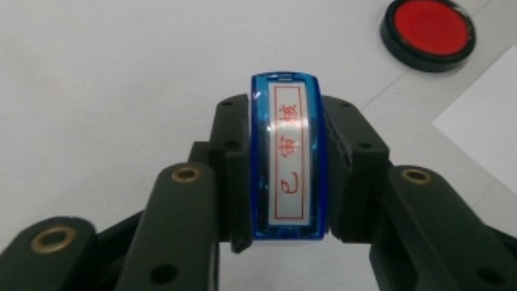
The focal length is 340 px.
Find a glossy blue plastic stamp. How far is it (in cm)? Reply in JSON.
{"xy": [288, 131], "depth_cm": 9.4}
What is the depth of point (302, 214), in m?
0.094
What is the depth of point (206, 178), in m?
0.078
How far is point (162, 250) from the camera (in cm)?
5.8
